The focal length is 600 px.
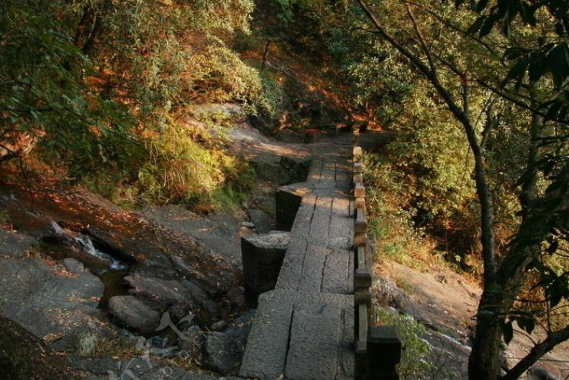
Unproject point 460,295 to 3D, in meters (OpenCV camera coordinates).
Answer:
(2.66, 1.60, 8.95)

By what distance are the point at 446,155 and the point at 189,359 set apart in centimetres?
629

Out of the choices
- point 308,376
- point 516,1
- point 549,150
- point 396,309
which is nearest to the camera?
point 516,1

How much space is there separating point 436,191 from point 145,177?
479 centimetres

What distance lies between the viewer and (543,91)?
3.40 metres

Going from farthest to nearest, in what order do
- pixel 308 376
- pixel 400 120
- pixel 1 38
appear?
pixel 400 120 > pixel 308 376 > pixel 1 38

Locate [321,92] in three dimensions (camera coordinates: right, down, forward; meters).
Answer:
(0.86, -2.28, 13.95)

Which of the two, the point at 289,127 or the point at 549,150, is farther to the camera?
the point at 289,127

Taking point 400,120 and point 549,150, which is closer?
point 549,150

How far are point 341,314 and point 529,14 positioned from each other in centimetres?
359

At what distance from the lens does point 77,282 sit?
5943 mm

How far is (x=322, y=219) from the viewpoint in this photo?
8.02 meters

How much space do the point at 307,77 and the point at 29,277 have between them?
9.22 metres

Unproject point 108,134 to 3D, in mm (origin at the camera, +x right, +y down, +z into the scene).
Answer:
(-936, -298, 3221)

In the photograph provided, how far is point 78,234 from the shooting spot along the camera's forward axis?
22.8 ft

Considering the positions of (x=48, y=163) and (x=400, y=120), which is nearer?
(x=48, y=163)

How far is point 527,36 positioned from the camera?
4.69 m

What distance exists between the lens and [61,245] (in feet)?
21.4

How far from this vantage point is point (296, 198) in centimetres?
938

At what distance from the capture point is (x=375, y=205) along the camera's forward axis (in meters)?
9.76

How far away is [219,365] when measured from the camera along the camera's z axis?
15.3ft

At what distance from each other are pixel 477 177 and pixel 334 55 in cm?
750

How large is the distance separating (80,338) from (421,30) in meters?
4.44
